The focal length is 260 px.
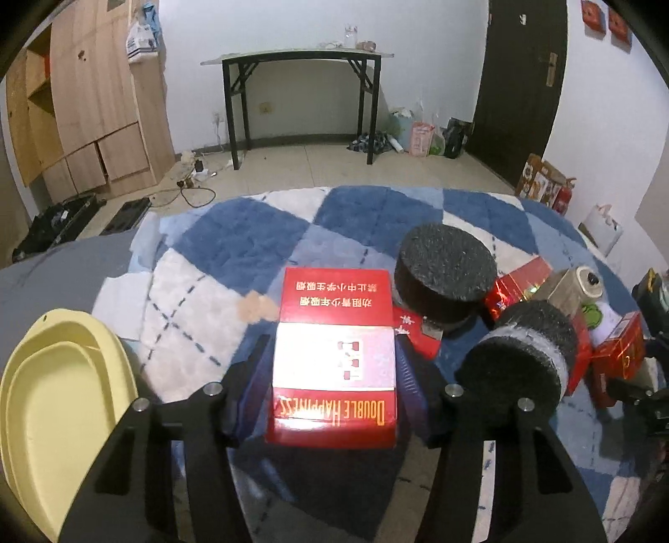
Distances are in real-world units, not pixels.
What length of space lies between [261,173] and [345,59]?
87.0cm

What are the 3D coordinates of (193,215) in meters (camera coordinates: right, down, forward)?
(-0.145, -0.061, 0.237)

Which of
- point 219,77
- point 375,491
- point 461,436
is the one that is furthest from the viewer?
point 219,77

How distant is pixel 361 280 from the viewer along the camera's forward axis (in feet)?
0.39

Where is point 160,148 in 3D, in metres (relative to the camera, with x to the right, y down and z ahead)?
(-1.116, -0.822, 1.247)

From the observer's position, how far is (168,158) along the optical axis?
138.8 cm

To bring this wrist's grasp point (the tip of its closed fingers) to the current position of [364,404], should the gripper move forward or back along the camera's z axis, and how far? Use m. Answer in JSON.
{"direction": "back", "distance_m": 0.039}

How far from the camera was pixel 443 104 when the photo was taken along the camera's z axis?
1493 mm

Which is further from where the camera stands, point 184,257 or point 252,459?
point 184,257

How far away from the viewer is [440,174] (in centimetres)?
140.7

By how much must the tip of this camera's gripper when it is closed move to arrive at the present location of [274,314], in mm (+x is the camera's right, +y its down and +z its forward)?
(-39, -7, 41)

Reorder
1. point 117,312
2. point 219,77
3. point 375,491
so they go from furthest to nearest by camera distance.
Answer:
point 219,77, point 117,312, point 375,491

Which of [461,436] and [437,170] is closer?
[461,436]

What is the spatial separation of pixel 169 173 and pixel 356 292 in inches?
69.95

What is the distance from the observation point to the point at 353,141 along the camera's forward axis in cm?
156.3

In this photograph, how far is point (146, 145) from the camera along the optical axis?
1068 mm

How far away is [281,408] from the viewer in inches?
3.53

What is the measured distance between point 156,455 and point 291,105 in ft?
6.07

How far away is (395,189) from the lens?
0.888ft

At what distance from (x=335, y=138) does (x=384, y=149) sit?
1.192 ft

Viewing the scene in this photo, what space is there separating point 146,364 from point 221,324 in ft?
0.23

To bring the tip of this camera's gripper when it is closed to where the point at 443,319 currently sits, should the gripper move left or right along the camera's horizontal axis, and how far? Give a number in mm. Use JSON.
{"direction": "right", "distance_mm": 66}

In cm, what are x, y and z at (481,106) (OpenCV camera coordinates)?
(117.5, -131.6, 142.2)

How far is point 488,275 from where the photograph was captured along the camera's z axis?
136mm

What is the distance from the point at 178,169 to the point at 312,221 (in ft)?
5.46

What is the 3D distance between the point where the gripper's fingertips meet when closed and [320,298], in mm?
28

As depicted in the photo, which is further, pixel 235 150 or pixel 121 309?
pixel 235 150
